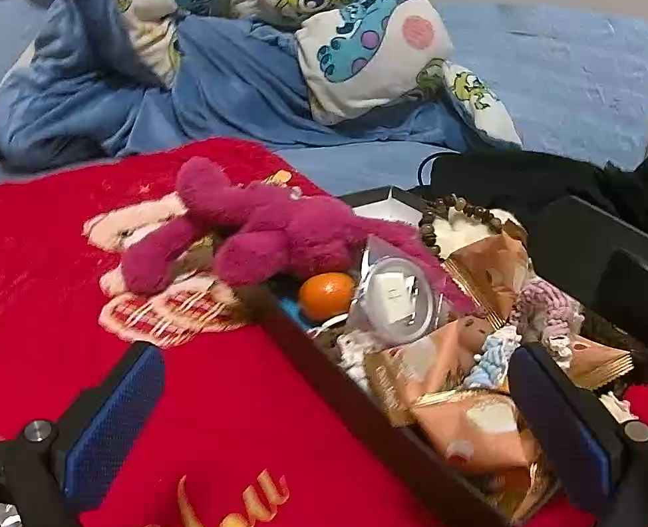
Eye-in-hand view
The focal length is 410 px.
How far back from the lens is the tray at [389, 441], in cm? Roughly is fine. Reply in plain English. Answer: The tray at [389, 441] sits 18 cm from the camera.
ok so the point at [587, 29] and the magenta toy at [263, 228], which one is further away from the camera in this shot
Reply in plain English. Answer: Of the pair the point at [587, 29] and the magenta toy at [263, 228], the one farther out is the point at [587, 29].
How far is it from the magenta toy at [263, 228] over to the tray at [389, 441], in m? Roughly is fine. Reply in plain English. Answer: The segment joining the magenta toy at [263, 228] and the tray at [389, 441] has a length of 0.16 m.
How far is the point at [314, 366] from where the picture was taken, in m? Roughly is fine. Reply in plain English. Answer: The range from the camera to the point at [314, 366] is 0.23 m.
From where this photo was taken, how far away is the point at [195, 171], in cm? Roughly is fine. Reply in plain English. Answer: The distance from the camera to the point at [195, 171] is 31 cm.
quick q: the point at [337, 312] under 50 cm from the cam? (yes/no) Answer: Yes.
